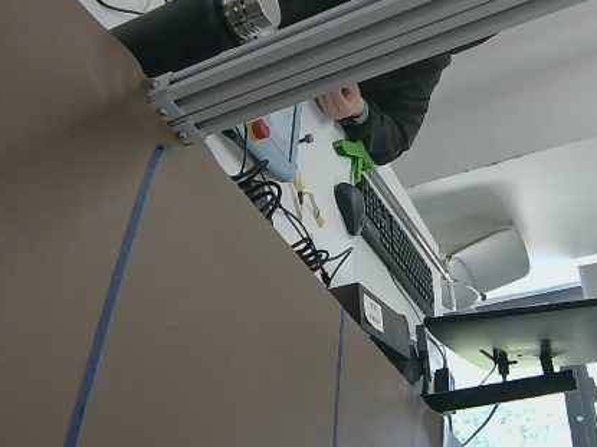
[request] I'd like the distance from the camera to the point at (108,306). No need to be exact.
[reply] 52 centimetres
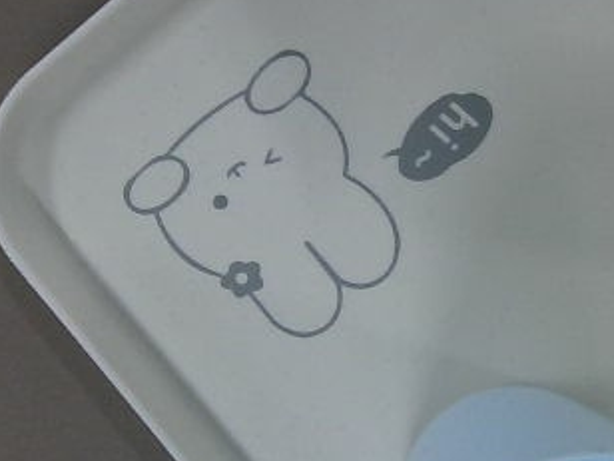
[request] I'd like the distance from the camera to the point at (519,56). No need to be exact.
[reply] 24 centimetres
